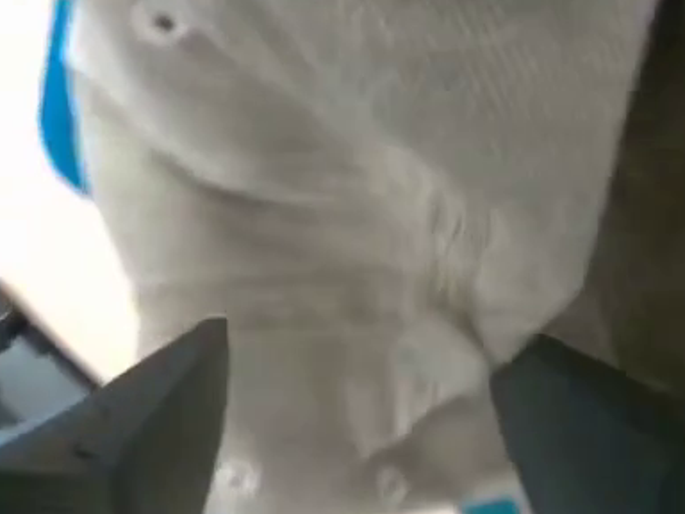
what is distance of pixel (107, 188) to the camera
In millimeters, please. Roughly 122 mm from the viewpoint.
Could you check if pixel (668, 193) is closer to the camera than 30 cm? Yes.
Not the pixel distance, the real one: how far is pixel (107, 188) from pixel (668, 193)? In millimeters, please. The distance is about 109 mm.
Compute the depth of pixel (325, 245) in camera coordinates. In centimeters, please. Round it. Depth: 11 cm.
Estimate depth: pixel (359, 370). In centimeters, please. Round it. The depth is 12 cm.
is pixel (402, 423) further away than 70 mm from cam Yes.
